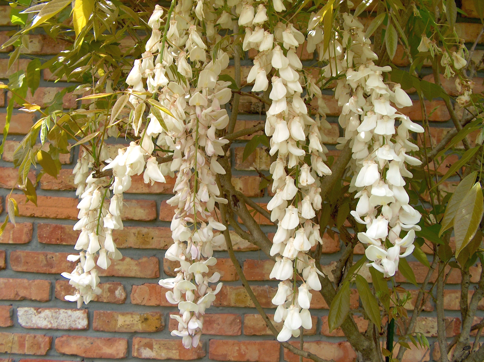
<question>Which is the longer object end to end, the bronze-tinted young leaf @ 457,201 or the pale whitish brick @ 52,318?</question>
<answer>The pale whitish brick.</answer>
<question>Do you know how wide the white flower cluster @ 376,149 is? I need it in inches.</question>
<answer>4.6 inches.</answer>
<question>Which one is physically bigger: the white flower cluster @ 376,149, or the orange brick @ 263,329?</question>
<answer>The white flower cluster.</answer>
<question>How far is the bronze-tinted young leaf @ 457,201 from where the picture was taken? I need it in inches.</question>
<answer>28.3 inches.</answer>
